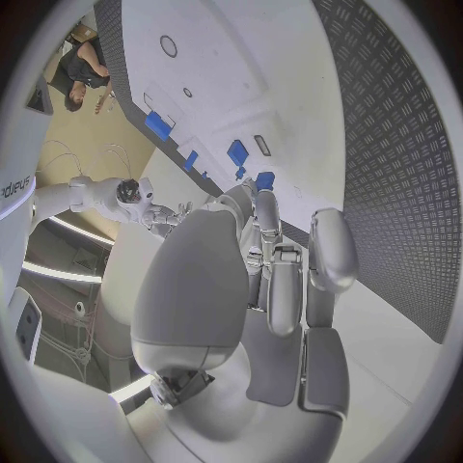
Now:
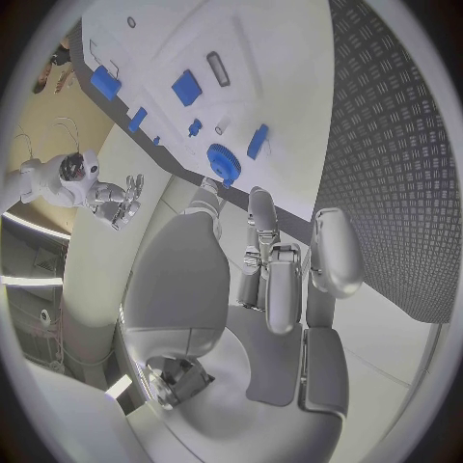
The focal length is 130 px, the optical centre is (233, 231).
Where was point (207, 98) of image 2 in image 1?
[253, 159]
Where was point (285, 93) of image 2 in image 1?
[309, 163]
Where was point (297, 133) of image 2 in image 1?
[320, 188]
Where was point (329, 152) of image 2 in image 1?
[345, 201]
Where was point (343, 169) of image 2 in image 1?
[358, 212]
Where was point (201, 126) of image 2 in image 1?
[245, 172]
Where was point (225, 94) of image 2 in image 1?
[266, 160]
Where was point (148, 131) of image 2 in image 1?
[198, 168]
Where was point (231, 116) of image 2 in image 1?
[271, 172]
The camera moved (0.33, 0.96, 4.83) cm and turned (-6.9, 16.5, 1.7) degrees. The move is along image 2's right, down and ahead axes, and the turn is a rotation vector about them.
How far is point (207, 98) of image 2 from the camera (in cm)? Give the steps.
Match in image 1: (253, 159)
Lens distortion: too large to triangulate
Depth by eye ≈ 9.8 cm
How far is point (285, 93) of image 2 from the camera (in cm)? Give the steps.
Match in image 1: (309, 163)
Lens distortion: too large to triangulate
Depth by eye ≈ 6.7 cm
